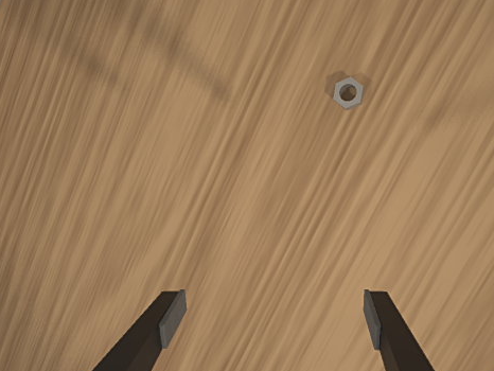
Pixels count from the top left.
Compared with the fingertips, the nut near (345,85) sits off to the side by 4 centimeters right.
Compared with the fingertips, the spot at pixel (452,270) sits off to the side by 11 centimeters right.
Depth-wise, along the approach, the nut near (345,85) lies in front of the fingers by 15 centimeters.
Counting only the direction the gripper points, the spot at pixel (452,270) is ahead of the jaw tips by 11 centimeters.
